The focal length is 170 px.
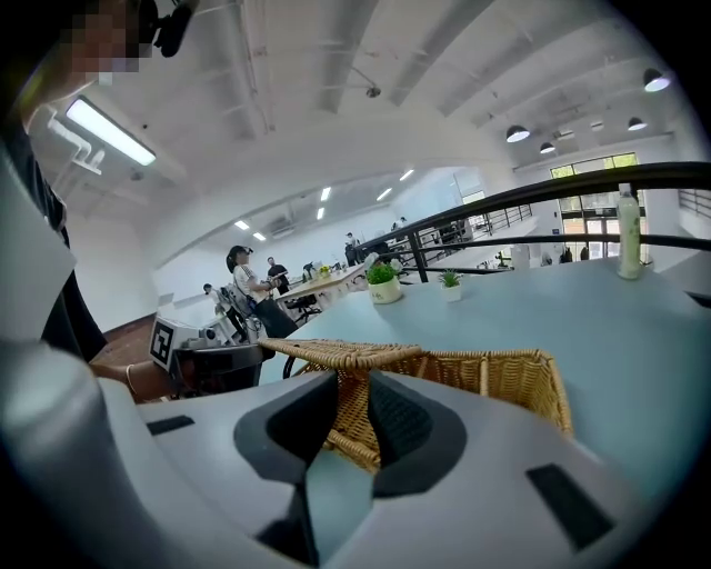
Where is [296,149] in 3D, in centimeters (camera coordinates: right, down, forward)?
(-95.3, -225.1, 218.6)

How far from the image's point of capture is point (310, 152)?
88.94 inches

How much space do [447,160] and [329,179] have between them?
2813 mm

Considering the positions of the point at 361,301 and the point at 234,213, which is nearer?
the point at 361,301

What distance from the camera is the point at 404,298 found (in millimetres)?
586

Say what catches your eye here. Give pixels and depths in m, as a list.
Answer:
- box wall (500, 379): 0.125 m

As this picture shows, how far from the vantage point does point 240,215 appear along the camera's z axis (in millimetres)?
2099

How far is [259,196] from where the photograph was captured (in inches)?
84.47

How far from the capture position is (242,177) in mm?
2025

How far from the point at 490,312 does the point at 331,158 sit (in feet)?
10.149

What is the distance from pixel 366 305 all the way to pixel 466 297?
14.60 inches

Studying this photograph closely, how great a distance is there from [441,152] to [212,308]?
655.6 centimetres

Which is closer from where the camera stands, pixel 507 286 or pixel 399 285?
pixel 507 286

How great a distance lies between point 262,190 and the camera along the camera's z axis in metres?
2.148

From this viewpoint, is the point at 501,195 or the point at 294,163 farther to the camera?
the point at 294,163

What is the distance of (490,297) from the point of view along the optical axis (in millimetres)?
368

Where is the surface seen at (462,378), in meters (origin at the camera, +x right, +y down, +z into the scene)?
(0.112, 0.094, 0.145)

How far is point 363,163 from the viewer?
2530mm
